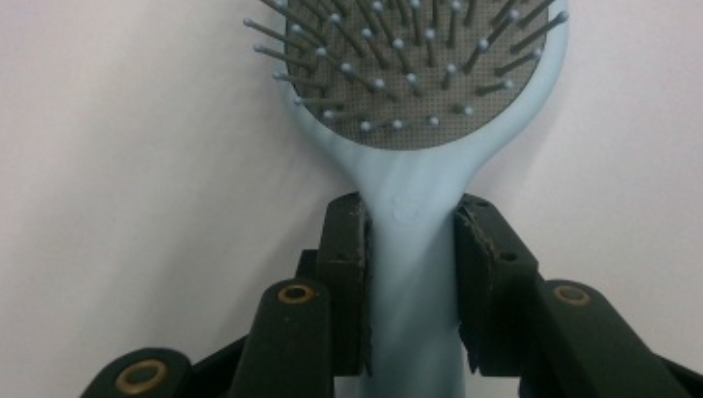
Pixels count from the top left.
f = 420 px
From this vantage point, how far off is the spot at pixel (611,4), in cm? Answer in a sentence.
Its depth is about 11.9 cm.
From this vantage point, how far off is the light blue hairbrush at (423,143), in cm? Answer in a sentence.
Its depth is about 9.2 cm.
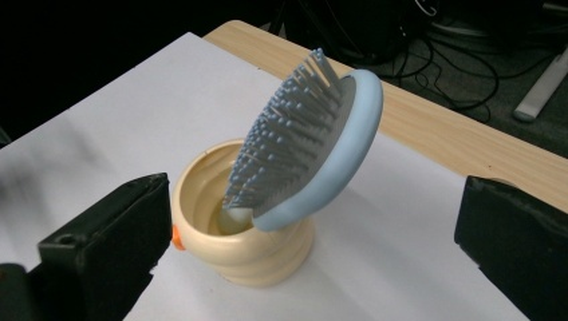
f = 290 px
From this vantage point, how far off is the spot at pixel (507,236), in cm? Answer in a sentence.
Its depth is about 7.1 cm.
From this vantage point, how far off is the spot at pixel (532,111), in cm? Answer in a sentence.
Its depth is about 107.2 cm.
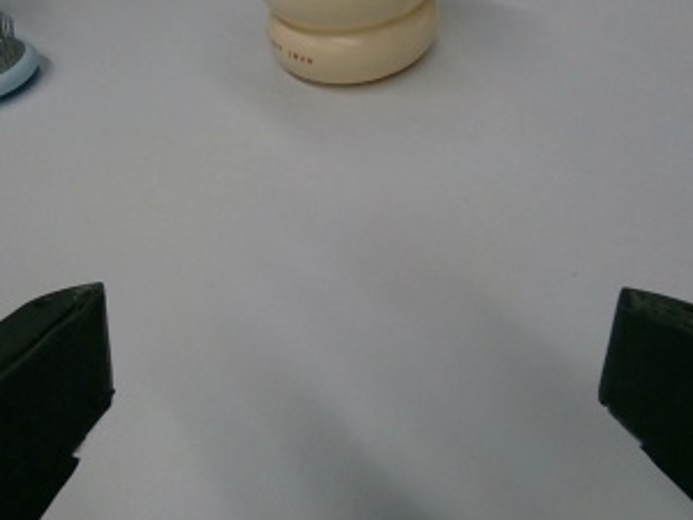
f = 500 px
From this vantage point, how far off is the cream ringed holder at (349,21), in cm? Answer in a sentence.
Its depth is about 25.9 cm.
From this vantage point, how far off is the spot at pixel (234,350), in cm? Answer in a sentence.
Its depth is about 19.3 cm.
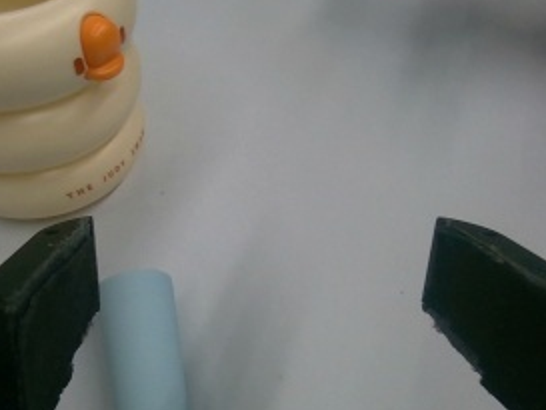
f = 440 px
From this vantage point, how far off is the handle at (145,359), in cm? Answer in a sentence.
Its depth is about 14.7 cm.
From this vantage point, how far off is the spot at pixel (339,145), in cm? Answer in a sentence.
Its depth is about 26.4 cm.
